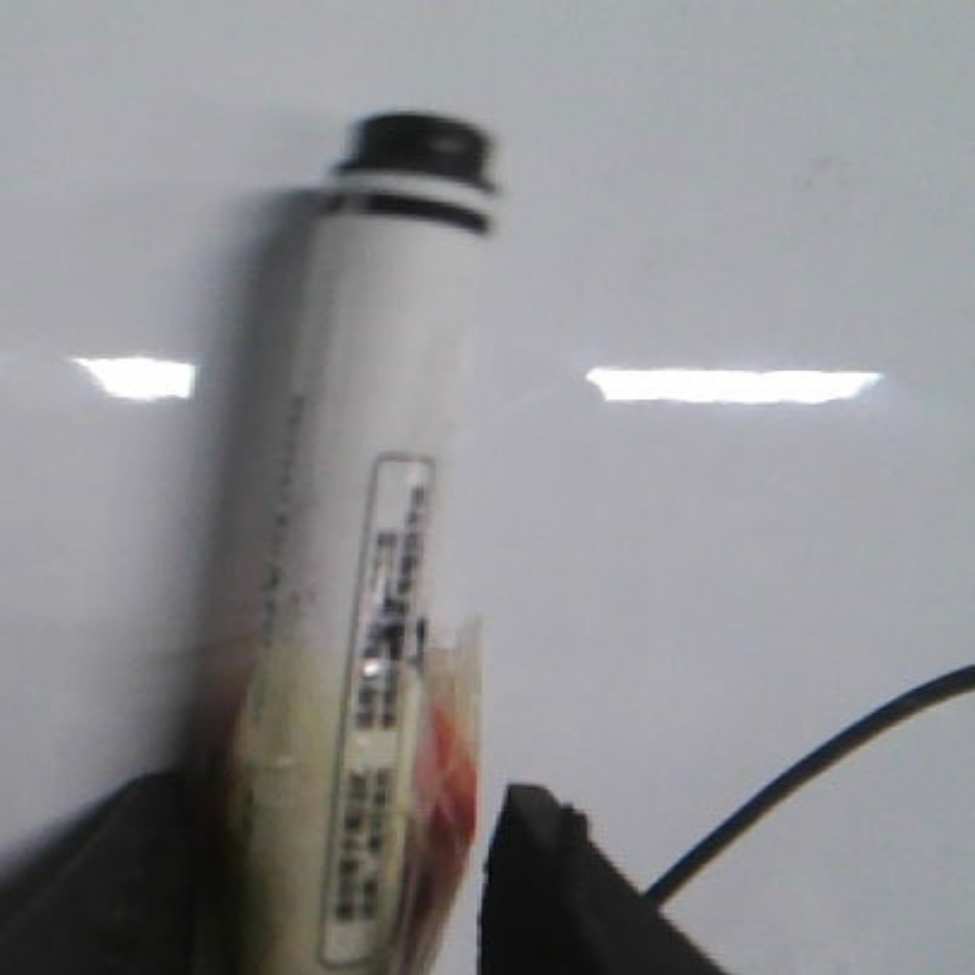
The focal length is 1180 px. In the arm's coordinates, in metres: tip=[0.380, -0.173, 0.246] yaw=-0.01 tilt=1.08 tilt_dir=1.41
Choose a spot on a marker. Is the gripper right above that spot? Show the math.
Marker: pixel (347, 788)
Going straight down, the gripper lands at: (336, 867)
Error right in the image ≈ -0.005 m
Error up in the image ≈ -0.002 m
Image right, in the arm's axes = (cos(yaw), sin(yaw)) = (cos(-0.01), sin(-0.01)) = (1.000, -0.010)
Image up, in the arm's axes = (-sin(yaw), cos(yaw)) = (0.010, 1.000)
Move = error right · image right + error up · image up = -0.005 · (1.000, -0.010) + (-0.002) · (0.010, 1.000) = (-0.005, -0.002) m
Goal = tip + move = (0.380, -0.173) + (-0.005, -0.002) = (0.375, -0.175) m
Length of the move = √((-0.005)² + (-0.002)²) = 0.005 m
Lined up (within 0.02 m)? 0.005 < 0.02, so yes
